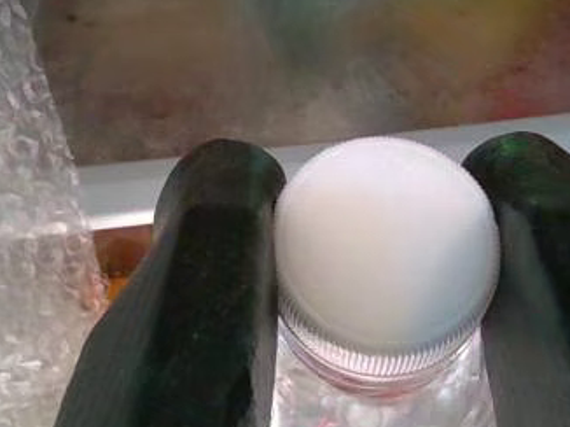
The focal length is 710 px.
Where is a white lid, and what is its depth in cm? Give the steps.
Location: (385, 231)
Edge pixels: (386, 139), (386, 377)
Size in the image = 377 − 139 = 238 px
Real size ≈ 2.9 cm
Distance from the camera = focal length × real size / size in the image = 710 × 2.9 / 238 = 8.7 cm
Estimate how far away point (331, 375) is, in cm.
8.7
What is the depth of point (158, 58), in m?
0.406
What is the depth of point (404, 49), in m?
0.410
